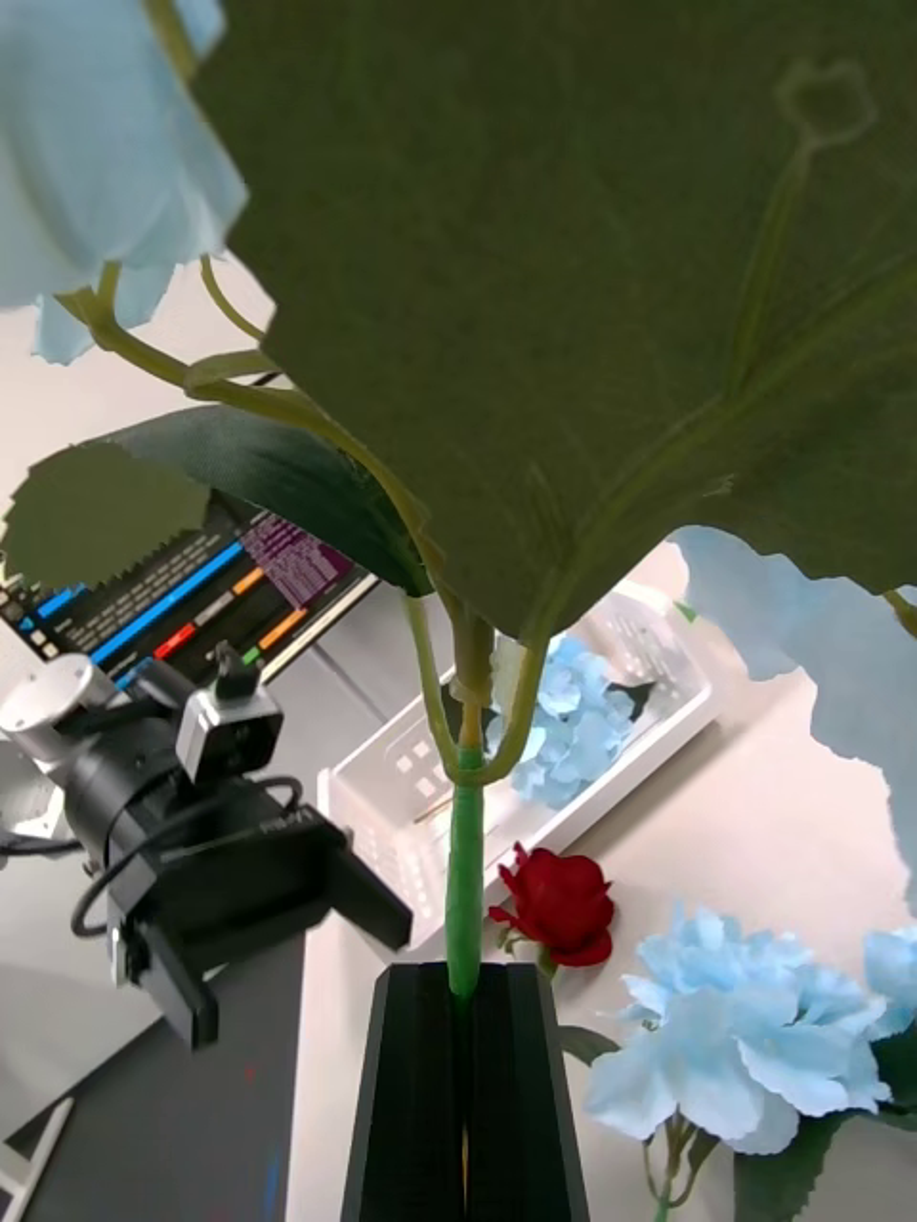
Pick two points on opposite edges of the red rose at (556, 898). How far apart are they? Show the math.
True span ≈ 6.3 cm
Opposite edges: (547, 951), (564, 857)
Span in the image = √((564 − 547)² + (951 − 857)²) = 96 px
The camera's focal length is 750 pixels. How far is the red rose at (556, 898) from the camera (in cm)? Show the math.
Depth = focal length × true span ÷ span in the image = 750 × 6.3 ÷ 96 = 49.2 cm
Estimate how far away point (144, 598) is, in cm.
181.4
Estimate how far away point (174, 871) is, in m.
0.34
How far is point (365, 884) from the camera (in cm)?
38.2
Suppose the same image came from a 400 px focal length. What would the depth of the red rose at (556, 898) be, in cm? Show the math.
Depth = focal length × true span ÷ span in the image = 400 × 6.3 ÷ 96 = 26.2 cm
